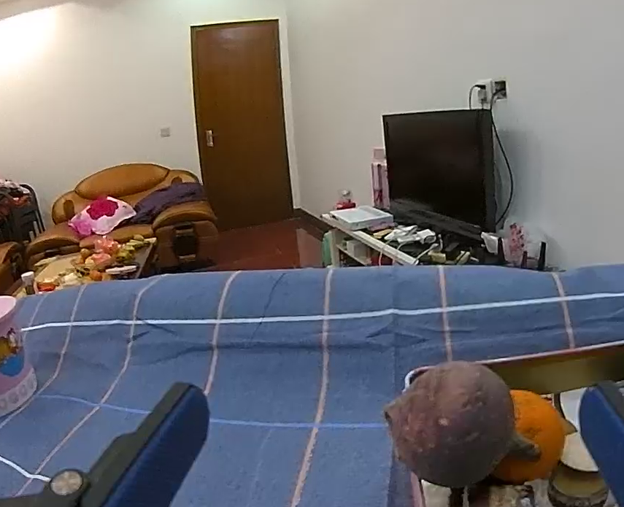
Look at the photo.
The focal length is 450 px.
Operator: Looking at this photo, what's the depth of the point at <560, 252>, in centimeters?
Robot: about 134.2 centimeters
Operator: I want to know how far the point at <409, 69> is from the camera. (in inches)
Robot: about 83.2 inches
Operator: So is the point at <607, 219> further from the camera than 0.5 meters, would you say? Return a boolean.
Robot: true
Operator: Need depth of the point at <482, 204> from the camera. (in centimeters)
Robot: about 150.9 centimeters
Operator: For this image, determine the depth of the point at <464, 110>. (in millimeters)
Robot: about 1498 millimeters
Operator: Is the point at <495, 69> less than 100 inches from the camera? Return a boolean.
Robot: true
